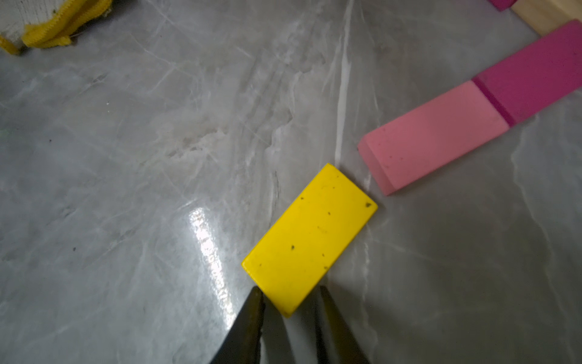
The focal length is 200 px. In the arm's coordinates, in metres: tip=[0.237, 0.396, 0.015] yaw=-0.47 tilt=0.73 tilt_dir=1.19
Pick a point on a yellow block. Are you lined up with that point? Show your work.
Yellow block: at (309, 237)
Spot straight below the gripper: (290, 298)
Offset right in the image ≈ 0.010 m
Offset up in the image ≈ 0.025 m
Image right, in the arm's axes = (cos(yaw), sin(yaw)) = (cos(-0.47), sin(-0.47)) = (0.892, -0.453)
Image up, in the arm's axes = (-sin(yaw), cos(yaw)) = (0.453, 0.892)
Move = offset right · image right + offset up · image up = 0.010 · (0.892, -0.453) + 0.025 · (0.453, 0.892) = (0.020, 0.018) m
Goal = tip + move = (0.237, 0.396) + (0.020, 0.018) = (0.257, 0.414) m
Distance to move = √(0.020² + 0.018²) = 0.027 m
Lined up (within 0.02 m)? 0.027 ≥ 0.02, so no
